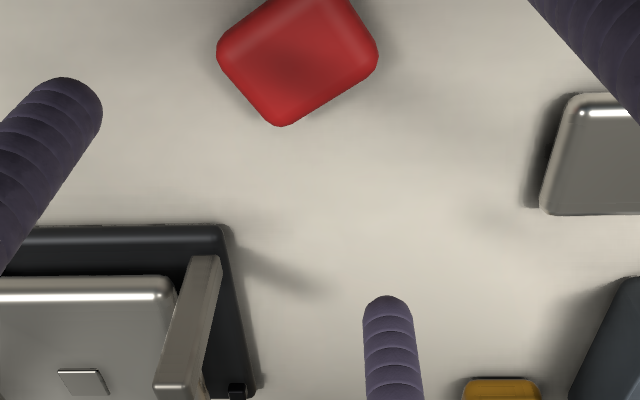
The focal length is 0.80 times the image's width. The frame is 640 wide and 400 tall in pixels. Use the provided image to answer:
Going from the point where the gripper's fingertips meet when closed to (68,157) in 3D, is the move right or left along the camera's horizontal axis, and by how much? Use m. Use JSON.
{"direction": "left", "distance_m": 0.057}

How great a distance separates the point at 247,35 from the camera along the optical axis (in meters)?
0.189

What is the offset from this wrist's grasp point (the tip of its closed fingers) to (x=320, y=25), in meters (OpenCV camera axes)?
(-0.003, -0.048, 0.044)

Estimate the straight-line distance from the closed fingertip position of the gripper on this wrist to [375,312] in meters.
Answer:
0.059

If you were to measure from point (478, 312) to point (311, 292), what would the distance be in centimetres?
10.3

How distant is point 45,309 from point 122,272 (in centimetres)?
4.1

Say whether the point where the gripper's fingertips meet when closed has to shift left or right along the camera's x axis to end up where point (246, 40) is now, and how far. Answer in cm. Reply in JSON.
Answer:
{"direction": "left", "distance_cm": 3.0}

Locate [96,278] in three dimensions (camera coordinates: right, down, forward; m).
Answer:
(-0.115, 0.040, 0.264)

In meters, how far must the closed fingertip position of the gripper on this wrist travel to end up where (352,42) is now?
0.066

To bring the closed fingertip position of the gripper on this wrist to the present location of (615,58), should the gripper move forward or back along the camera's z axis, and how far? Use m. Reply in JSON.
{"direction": "back", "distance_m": 0.073}

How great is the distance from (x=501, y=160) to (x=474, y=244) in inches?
2.18

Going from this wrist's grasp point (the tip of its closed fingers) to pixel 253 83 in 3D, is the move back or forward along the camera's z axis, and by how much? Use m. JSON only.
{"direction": "forward", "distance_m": 0.059}

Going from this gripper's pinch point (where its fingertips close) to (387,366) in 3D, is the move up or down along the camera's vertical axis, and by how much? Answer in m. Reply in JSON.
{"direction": "down", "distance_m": 0.063}

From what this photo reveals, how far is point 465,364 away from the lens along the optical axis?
0.350m

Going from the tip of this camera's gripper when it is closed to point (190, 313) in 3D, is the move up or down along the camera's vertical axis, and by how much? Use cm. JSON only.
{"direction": "down", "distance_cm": 6.7}

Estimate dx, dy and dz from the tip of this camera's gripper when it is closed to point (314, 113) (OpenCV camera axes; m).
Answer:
(-0.006, -0.024, 0.091)

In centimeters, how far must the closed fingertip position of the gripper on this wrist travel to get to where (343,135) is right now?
10.0

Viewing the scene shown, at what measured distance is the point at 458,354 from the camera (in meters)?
0.343

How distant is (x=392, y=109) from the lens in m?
0.229

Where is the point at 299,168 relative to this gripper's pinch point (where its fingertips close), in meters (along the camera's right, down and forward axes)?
(-0.013, -0.001, 0.110)
